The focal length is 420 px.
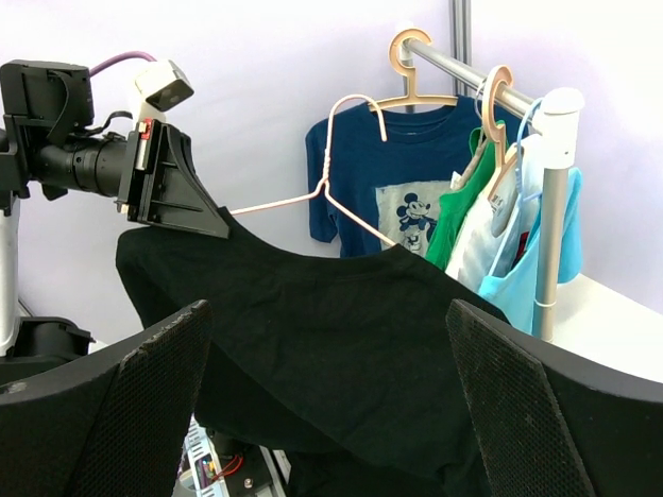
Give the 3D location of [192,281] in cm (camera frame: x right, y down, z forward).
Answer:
(-13.9, 3.4, 41.7)

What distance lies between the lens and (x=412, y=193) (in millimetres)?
888

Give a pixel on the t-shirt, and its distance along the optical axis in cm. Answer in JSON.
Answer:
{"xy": [350, 337], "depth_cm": 40.3}

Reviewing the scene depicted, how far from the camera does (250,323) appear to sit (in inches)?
16.08

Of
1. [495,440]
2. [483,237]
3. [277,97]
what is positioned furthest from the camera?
[277,97]

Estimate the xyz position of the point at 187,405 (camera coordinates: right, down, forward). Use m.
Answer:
(-0.043, 0.047, 0.123)

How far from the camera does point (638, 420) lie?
5.6 cm

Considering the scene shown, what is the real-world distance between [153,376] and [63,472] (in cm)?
3.4

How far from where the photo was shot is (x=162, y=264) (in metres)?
0.42

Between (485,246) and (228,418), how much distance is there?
1.162 ft

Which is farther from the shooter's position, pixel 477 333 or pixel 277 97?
pixel 277 97

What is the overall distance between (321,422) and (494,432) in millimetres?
315

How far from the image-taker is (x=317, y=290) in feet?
1.33

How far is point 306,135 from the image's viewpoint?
85.6 centimetres

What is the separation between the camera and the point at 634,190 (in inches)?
28.67

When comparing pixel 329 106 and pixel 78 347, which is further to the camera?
pixel 329 106

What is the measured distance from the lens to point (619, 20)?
64.5 centimetres

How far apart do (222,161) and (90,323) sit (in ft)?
1.43
